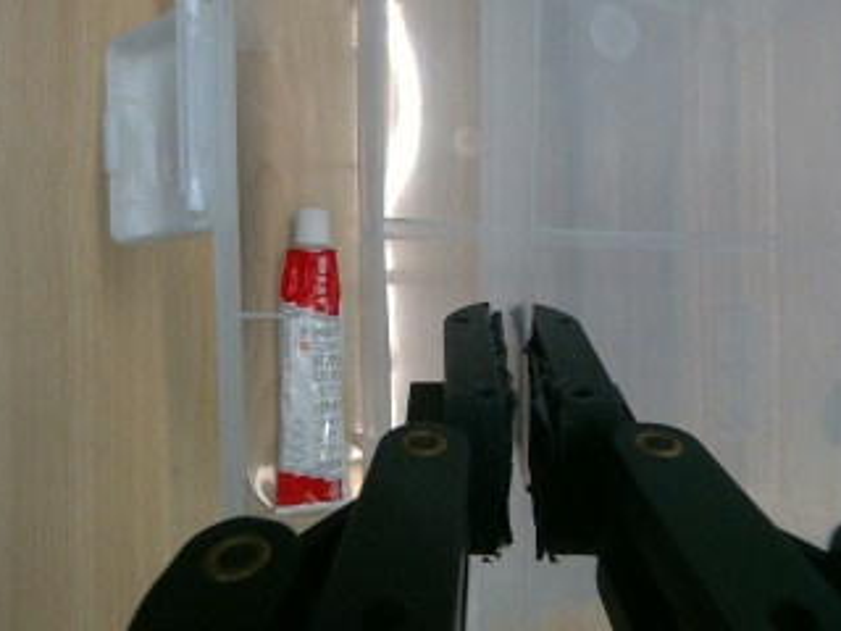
- width across the red-and-white tube (centimeters): 2.5
- viewer distance to the red-and-white tube (centimeters): 23.2
- the red-and-white tube len (centimeters): 12.3
- lens-to-latch distance (centimeters): 18.4
